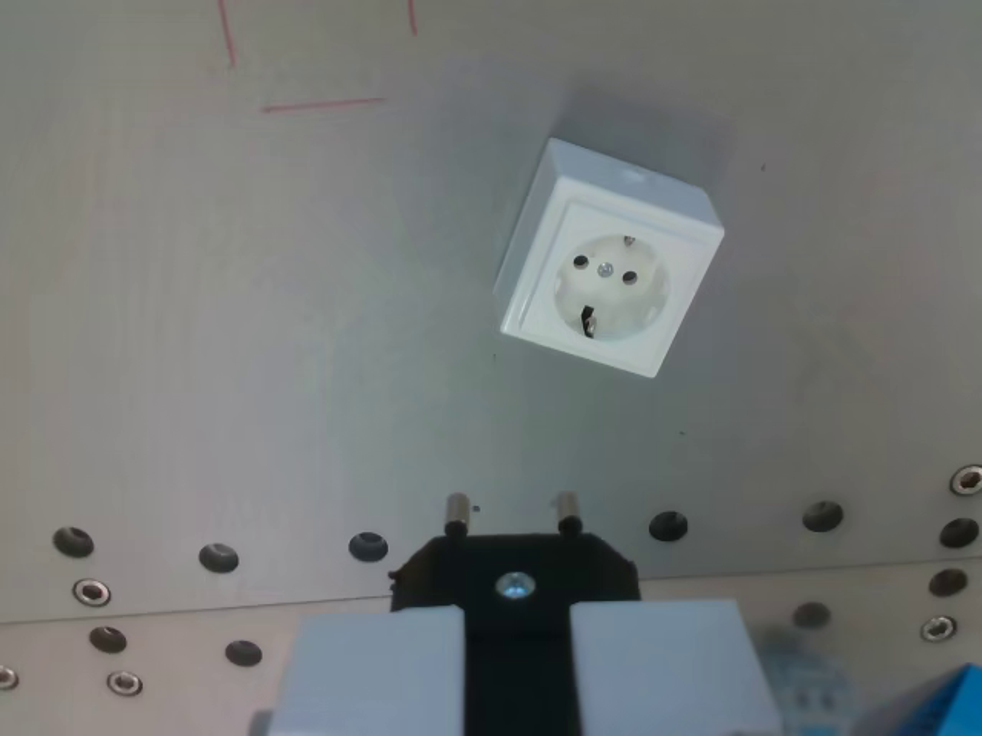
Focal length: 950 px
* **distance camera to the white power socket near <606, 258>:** 33.1 centimeters
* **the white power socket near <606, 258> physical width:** 6.8 centimeters
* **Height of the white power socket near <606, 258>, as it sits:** 5.0 centimeters
